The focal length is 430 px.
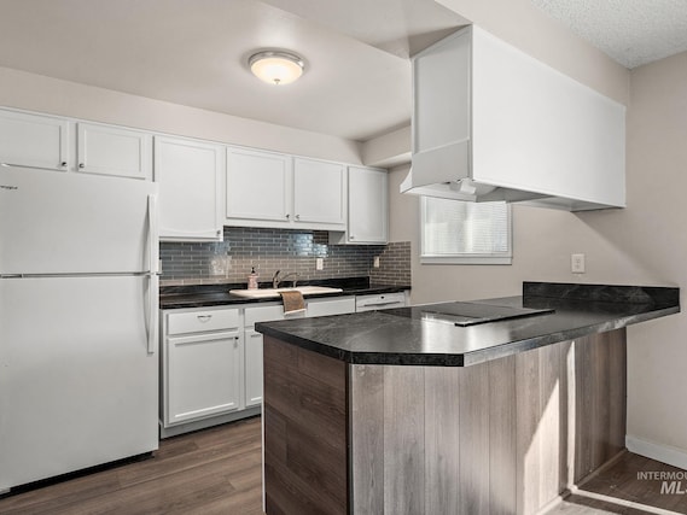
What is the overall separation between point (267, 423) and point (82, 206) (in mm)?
1620

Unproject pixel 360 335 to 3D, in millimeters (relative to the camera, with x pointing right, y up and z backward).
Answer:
(60, -279, -1518)

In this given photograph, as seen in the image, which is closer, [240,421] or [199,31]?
[199,31]

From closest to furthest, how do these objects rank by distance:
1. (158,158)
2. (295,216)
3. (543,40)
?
1. (543,40)
2. (158,158)
3. (295,216)

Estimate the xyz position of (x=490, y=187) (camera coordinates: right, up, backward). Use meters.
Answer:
(0.72, 0.34, -2.11)

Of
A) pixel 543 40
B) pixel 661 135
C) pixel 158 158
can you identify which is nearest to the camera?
pixel 543 40

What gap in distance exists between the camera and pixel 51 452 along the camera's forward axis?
7.60 ft

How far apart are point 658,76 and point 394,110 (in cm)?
170

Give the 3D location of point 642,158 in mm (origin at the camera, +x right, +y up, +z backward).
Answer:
(1781, 589, -2564)

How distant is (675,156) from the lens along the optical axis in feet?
7.98

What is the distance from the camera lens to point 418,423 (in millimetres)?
1490

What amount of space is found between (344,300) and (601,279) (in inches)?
77.1

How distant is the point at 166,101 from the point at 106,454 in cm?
243

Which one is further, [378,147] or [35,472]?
[378,147]

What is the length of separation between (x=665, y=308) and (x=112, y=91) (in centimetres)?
369

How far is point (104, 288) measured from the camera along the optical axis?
8.06 feet

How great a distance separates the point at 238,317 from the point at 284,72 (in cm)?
174

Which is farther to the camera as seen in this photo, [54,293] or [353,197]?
[353,197]

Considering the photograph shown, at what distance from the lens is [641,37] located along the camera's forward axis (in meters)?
2.24

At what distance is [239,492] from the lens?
224 centimetres

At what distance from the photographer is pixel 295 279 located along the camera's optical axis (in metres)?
4.14

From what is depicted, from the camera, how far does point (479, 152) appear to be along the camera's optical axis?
5.57 feet

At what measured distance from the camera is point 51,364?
232 cm
